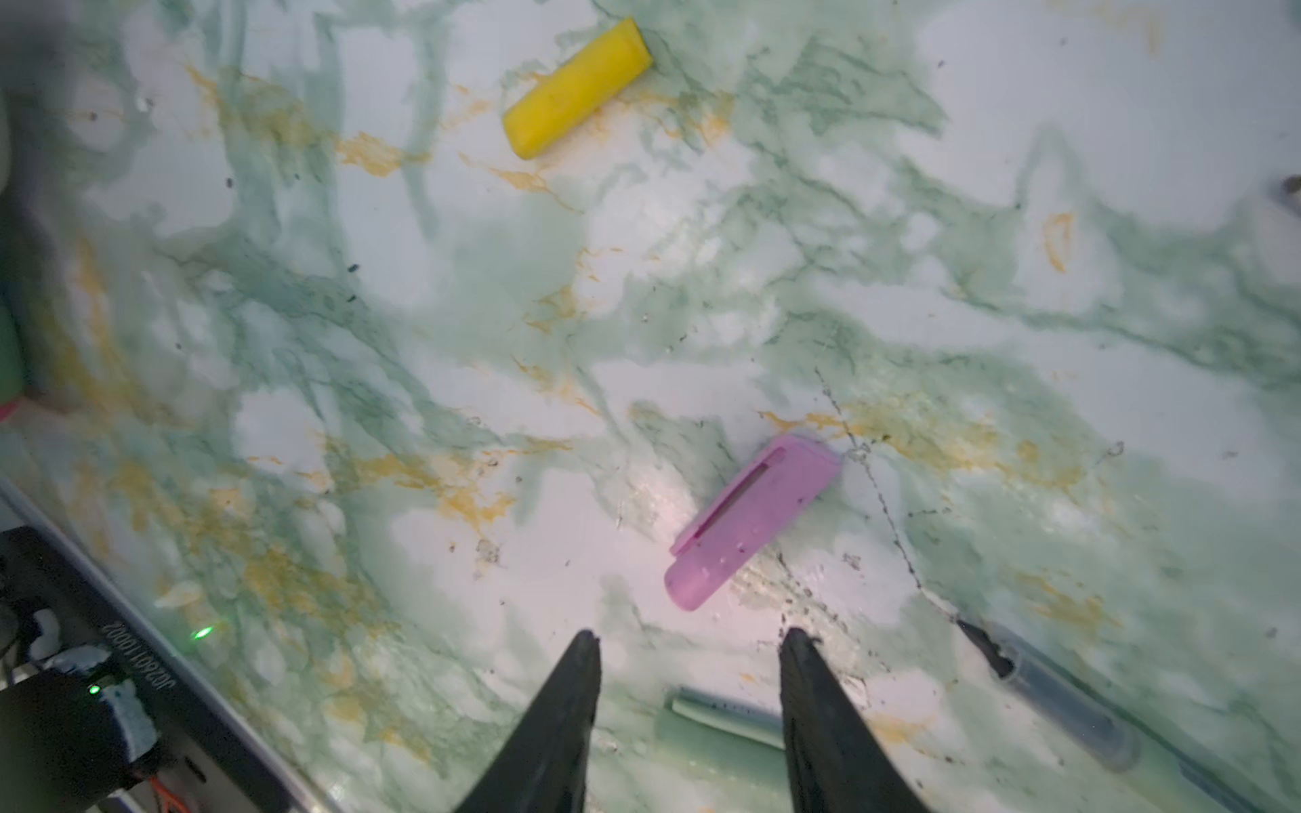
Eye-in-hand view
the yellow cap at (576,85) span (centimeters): 4.2
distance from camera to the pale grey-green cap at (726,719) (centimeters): 13.8
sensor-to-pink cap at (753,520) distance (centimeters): 11.8
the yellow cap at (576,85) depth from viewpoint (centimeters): 11.7
